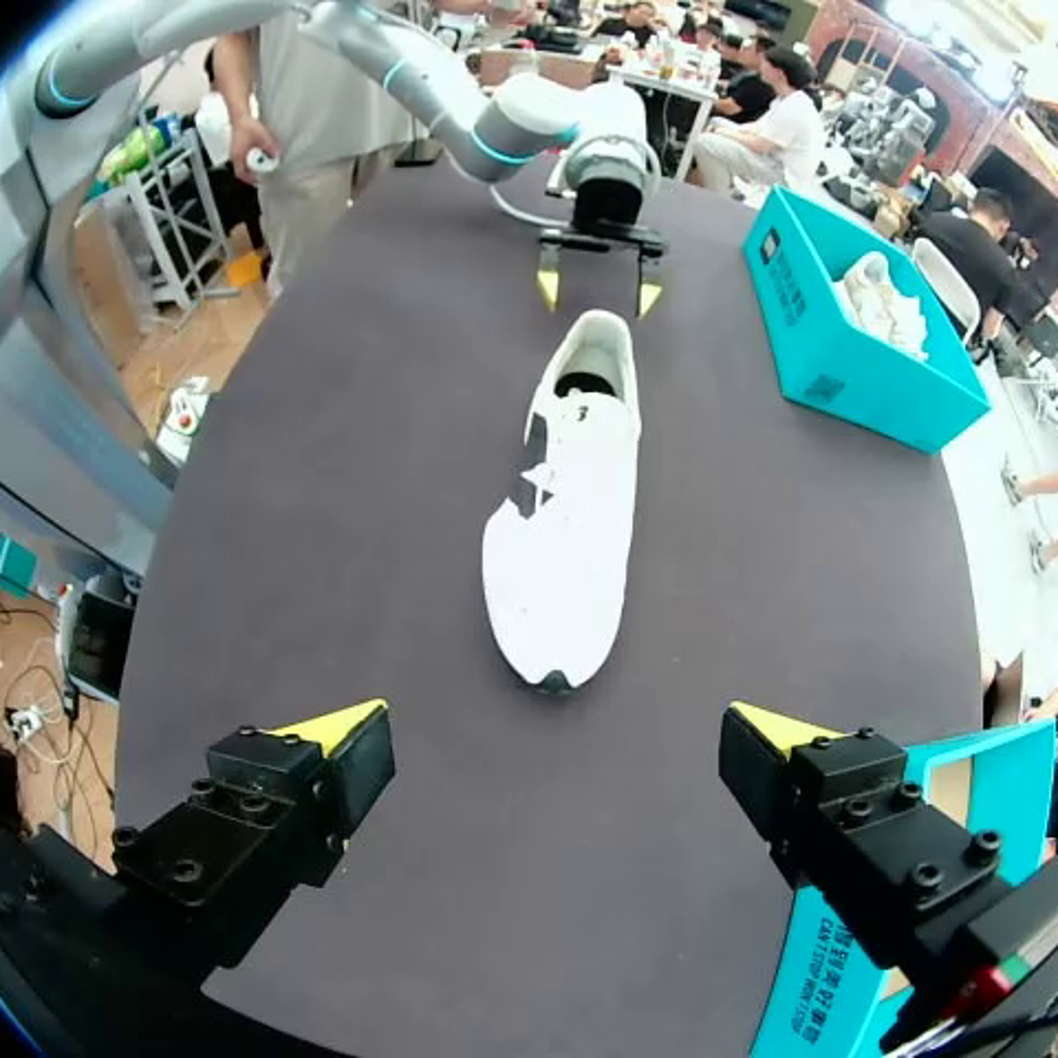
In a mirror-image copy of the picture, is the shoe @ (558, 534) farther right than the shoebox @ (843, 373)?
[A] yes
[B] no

[A]

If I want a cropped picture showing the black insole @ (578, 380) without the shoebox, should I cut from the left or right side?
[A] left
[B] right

[B]

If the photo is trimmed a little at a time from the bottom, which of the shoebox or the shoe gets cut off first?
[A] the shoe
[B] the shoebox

[A]

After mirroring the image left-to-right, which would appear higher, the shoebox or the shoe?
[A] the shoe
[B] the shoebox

[B]

